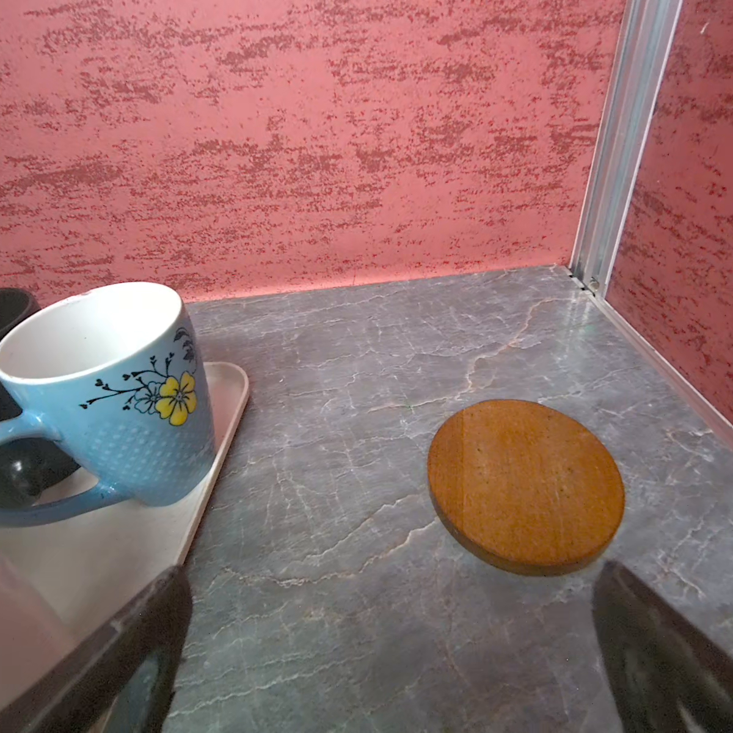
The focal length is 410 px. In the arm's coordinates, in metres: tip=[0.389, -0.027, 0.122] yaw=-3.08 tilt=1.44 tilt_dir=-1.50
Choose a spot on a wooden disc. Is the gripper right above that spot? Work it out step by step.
Wooden disc: at (525, 477)
Where the gripper would land: below the picture
Error right in the picture ≈ 0.075 m
Error up in the picture ≈ 0.110 m
Picture right, in the arm's axes = (cos(yaw), sin(yaw)) = (cos(-3.08), sin(-3.08)) = (-0.998, -0.062)
Picture up, in the arm's axes = (-sin(yaw), cos(yaw)) = (0.062, -0.998)
Move = error right × picture right + error up × picture up = 0.075 × (-0.998, -0.062) + 0.110 × (0.062, -0.998) = (-0.068, -0.114) m
Goal = tip + move = (0.389, -0.027) + (-0.068, -0.114) = (0.321, -0.141) m
Distance to move = √((-0.068)² + (-0.114)²) = 0.133 m
Lined up (within 0.02 m)? 0.133 ≥ 0.02, so no
